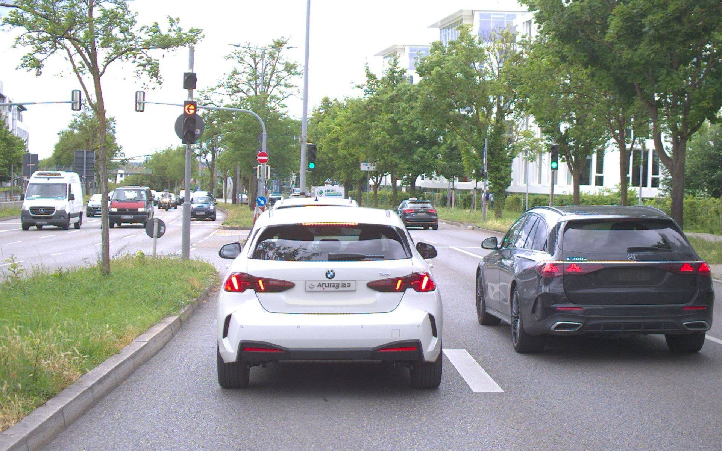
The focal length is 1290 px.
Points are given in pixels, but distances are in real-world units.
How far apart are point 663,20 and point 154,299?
10659mm

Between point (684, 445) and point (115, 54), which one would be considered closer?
point (684, 445)

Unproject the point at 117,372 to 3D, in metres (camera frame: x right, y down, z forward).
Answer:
(-1.92, 1.20, 10.26)

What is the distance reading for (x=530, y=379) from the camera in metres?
11.3

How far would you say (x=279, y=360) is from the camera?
9.69 metres

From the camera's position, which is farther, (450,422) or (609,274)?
(609,274)

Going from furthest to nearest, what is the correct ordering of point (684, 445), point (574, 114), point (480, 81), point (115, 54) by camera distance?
point (480, 81) > point (574, 114) > point (115, 54) > point (684, 445)

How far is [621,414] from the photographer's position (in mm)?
9362

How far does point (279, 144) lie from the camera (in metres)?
67.5

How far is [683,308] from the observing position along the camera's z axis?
1131cm

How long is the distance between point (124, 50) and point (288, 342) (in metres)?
10.8

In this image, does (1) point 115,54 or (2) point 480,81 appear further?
(2) point 480,81

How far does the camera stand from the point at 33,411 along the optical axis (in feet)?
27.3

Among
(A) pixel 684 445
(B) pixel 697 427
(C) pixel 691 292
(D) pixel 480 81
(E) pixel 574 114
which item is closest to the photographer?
(A) pixel 684 445

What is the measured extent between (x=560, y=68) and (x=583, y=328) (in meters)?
31.7

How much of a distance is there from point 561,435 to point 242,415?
7.61 ft

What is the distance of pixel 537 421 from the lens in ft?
29.8

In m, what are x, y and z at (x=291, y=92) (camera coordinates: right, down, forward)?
(-4.13, -7.83, 79.07)

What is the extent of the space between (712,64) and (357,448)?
97.5 ft

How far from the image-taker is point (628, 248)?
1142 centimetres

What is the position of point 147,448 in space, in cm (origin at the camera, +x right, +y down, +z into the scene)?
(-130, 140, 793)

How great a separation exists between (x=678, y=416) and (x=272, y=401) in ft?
9.92

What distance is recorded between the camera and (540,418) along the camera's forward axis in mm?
9236
